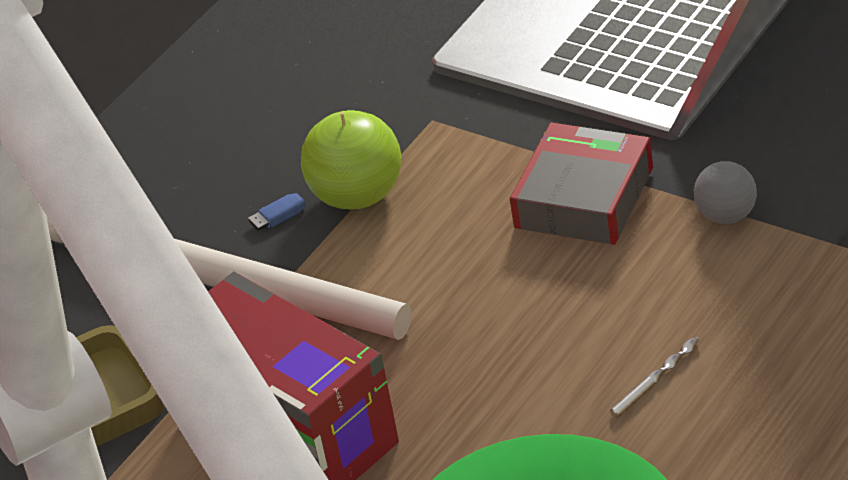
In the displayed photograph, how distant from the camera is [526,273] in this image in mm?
1900

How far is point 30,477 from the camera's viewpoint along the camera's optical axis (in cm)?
162.8

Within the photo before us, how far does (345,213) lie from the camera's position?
1976 mm

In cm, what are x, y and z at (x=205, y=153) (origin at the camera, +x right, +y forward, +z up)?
(-16.1, 204.7, 6.4)

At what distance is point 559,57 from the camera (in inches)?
80.92

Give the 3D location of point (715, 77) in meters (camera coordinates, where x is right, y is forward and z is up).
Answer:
(0.205, 1.959, 0.114)

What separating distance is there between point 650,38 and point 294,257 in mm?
323

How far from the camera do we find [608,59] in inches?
80.48

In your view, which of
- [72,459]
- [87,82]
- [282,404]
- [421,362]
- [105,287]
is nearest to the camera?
[105,287]

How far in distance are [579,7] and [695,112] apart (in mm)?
162

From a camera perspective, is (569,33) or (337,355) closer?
(337,355)

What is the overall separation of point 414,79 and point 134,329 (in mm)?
884

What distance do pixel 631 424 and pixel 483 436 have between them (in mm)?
95

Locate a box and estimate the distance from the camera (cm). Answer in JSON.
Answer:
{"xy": [582, 183], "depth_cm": 191.6}

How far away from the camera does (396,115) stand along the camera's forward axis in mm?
2050

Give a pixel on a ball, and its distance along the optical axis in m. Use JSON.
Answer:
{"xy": [725, 192], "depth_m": 1.880}

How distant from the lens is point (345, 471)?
176.4cm

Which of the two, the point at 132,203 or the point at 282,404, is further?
the point at 282,404

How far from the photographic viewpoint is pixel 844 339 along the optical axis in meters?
1.812
